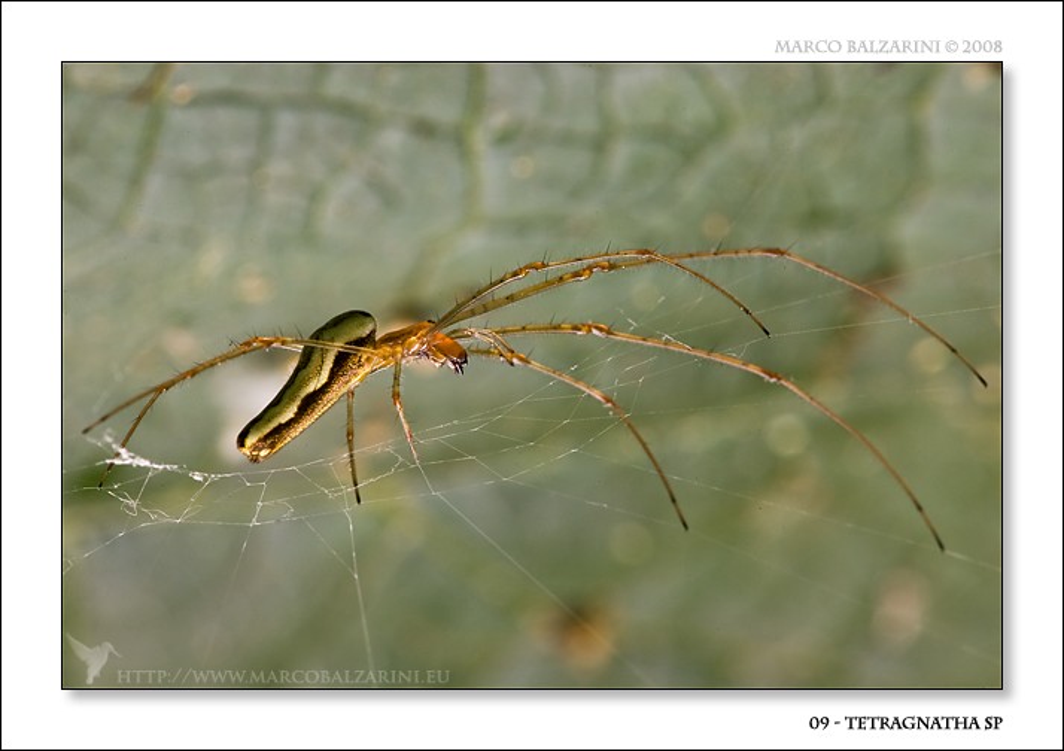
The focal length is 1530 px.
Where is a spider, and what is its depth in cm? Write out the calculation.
Pixel: (440, 344)
Edges: (90, 426), (932, 330)
Size in the image = √((932 - 90)² + (426 - 330)²) = 847 px
Actual size ≈ 3.5 cm
Distance from the camera = focal length × actual size / size in the image = 1530 × 3.5 / 847 = 6.3 cm
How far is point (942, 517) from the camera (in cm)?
7.2
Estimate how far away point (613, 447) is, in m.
0.071
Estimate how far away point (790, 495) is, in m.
0.071
